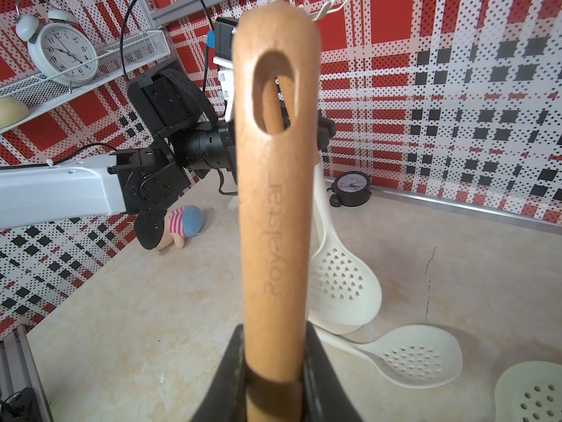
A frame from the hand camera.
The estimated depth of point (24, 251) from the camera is 57 cm.
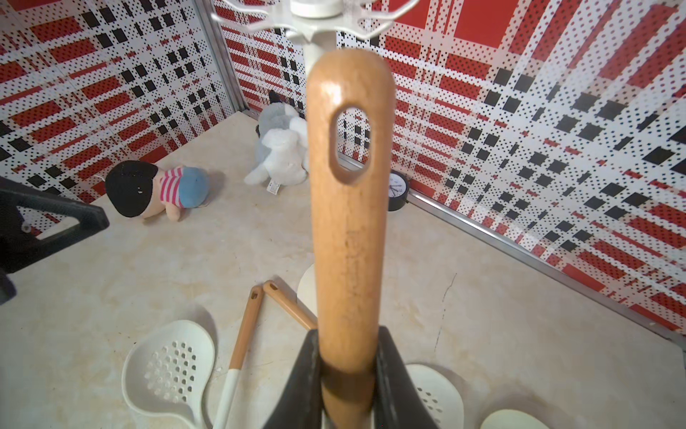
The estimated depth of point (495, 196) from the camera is 51 cm.
